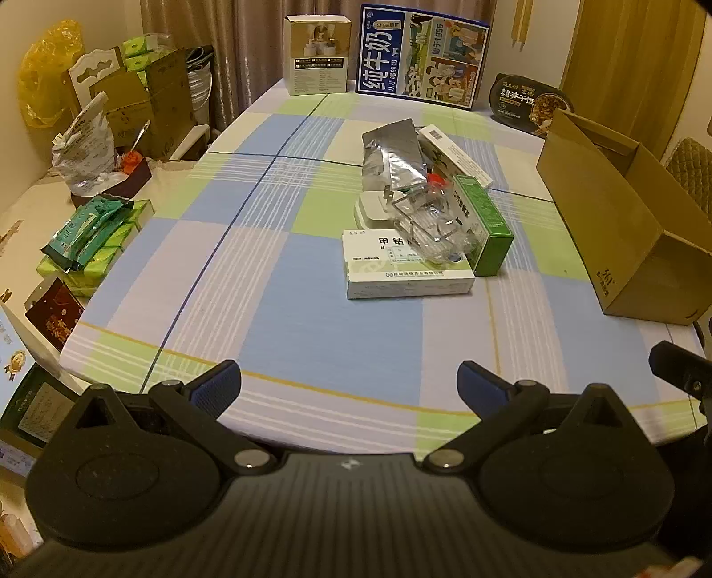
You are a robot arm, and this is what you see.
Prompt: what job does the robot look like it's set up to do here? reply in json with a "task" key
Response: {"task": "probably picking up or tidying the pile of items on the table"}

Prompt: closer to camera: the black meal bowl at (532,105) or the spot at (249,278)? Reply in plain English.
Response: Out of the black meal bowl at (532,105) and the spot at (249,278), closest to the camera is the spot at (249,278).

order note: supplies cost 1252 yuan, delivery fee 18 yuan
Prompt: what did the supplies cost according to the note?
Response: 1252 yuan

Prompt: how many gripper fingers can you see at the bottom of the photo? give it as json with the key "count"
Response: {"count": 2}

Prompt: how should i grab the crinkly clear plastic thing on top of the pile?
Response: gently, so it doesn't get crushed

